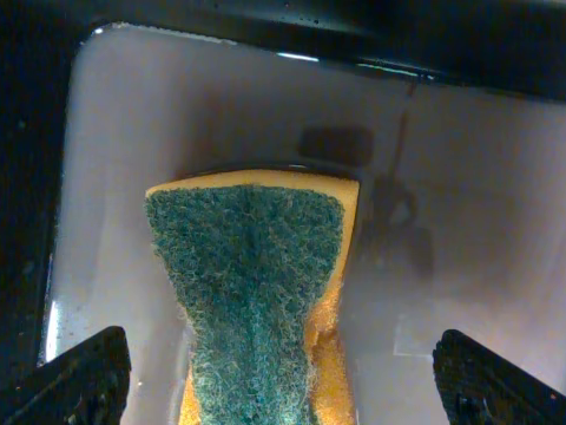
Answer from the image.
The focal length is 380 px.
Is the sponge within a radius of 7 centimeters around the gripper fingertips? yes
